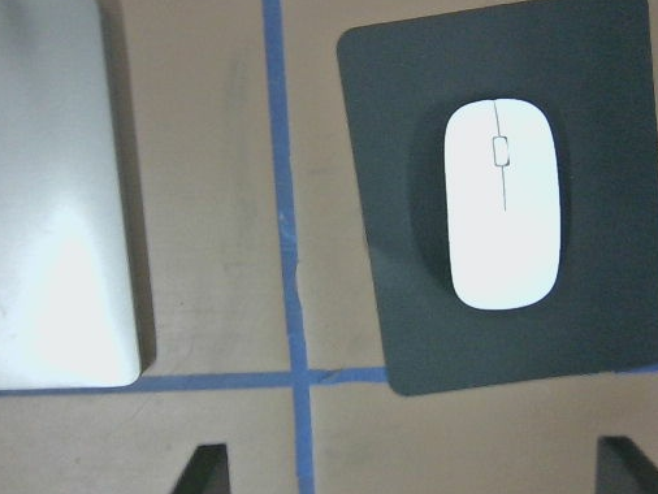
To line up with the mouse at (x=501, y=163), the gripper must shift right.
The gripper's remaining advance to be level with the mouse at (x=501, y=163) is 15 centimetres.
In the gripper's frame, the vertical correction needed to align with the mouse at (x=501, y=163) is 8 centimetres up.
